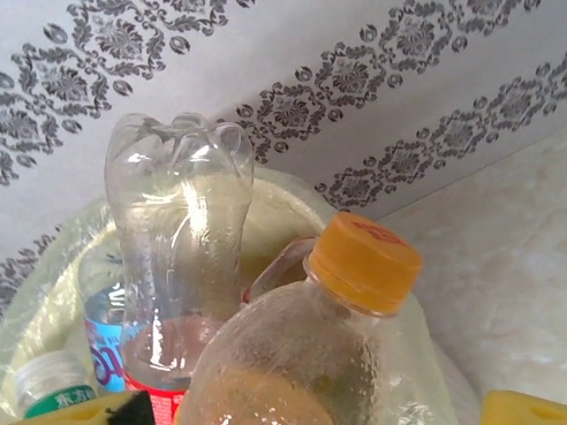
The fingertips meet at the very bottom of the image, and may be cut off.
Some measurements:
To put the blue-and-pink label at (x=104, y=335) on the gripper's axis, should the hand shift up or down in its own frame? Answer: down
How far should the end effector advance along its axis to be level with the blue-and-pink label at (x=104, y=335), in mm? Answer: 146 mm
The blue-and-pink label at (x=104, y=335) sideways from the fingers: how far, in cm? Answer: left by 12.3 cm
